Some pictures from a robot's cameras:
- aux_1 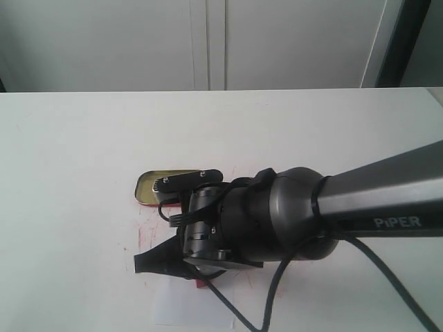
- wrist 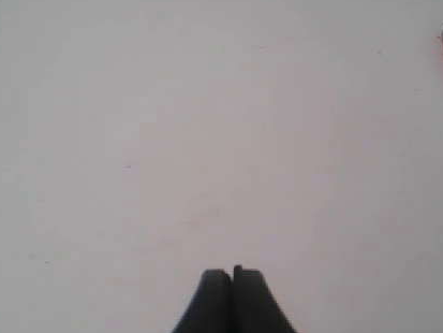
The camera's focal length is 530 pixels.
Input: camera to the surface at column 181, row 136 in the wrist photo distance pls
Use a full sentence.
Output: The scene depth at the surface at column 181, row 136 in the wrist photo is 37.1 cm.
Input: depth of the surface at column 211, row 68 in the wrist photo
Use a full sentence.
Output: The surface at column 211, row 68 in the wrist photo appears at a camera distance of 42.9 cm.
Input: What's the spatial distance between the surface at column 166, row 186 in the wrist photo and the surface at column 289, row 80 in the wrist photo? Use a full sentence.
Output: The vector from the surface at column 166, row 186 in the wrist photo to the surface at column 289, row 80 in the wrist photo has a length of 14.1 cm.
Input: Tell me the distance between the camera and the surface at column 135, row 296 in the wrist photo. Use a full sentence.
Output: The camera sees the surface at column 135, row 296 in the wrist photo at a depth of 27.6 cm.
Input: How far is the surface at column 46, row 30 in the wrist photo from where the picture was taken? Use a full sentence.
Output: Relative to the camera, the surface at column 46, row 30 in the wrist photo sits at a depth of 48.6 cm.
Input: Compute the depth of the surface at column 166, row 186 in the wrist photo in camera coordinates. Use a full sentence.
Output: The surface at column 166, row 186 in the wrist photo sits 33.6 cm from the camera.
